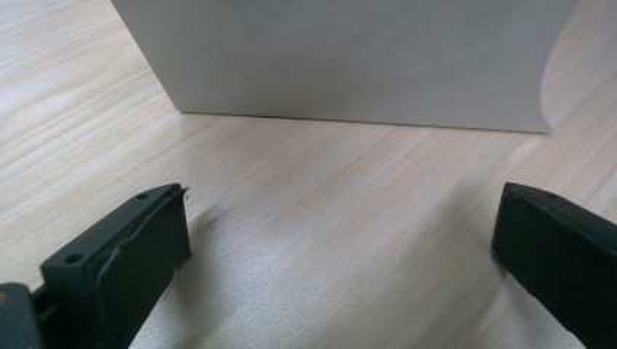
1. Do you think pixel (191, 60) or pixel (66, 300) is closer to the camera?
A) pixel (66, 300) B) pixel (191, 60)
A
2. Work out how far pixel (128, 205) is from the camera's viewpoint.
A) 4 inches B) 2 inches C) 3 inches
C
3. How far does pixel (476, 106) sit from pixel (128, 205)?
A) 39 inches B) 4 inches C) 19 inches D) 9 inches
B
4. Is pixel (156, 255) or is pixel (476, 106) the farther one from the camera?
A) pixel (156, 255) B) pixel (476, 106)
B
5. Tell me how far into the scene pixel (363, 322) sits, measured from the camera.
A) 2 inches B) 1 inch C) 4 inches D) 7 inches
C
